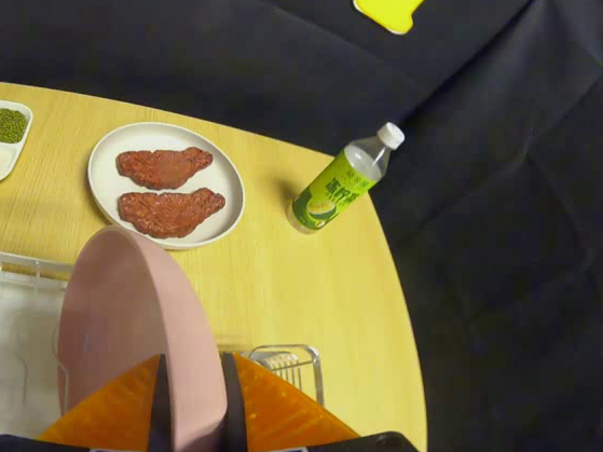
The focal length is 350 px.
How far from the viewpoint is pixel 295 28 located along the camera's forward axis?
0.52 m

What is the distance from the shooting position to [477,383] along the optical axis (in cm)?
76.2

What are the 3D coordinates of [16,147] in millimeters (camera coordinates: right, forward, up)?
(-323, 302, 108)

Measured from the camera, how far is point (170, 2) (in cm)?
40.0

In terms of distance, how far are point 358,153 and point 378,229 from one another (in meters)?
0.23

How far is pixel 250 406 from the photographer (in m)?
0.10

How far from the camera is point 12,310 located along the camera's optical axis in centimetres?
22.1

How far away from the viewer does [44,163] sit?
1.077 ft

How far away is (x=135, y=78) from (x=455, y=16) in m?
0.67

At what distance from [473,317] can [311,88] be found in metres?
0.73

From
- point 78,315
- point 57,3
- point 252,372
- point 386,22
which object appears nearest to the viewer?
point 252,372

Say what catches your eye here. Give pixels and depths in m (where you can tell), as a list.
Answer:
- small wire basket (289, 361)
- green bottle (343, 185): 0.439 m
- pink plate (135, 323)

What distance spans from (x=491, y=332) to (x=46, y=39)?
1147mm

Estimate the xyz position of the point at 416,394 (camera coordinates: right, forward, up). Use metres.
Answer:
(0.197, 0.468, -0.288)

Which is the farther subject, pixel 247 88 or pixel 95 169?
pixel 247 88

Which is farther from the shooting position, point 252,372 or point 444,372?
point 444,372

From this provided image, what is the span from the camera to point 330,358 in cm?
41.6

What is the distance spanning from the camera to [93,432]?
0.228ft
